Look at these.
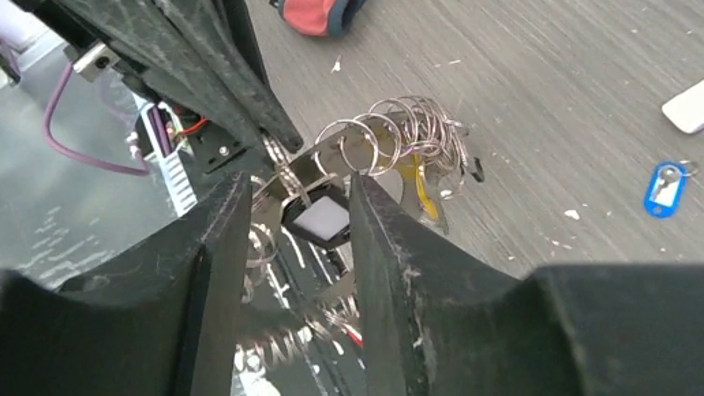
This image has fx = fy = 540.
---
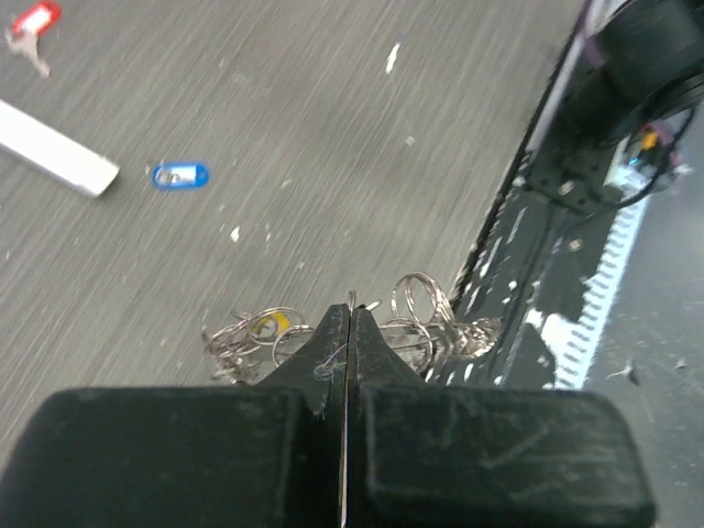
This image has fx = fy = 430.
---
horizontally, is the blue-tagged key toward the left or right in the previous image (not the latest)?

right

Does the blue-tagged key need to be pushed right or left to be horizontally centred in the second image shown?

right

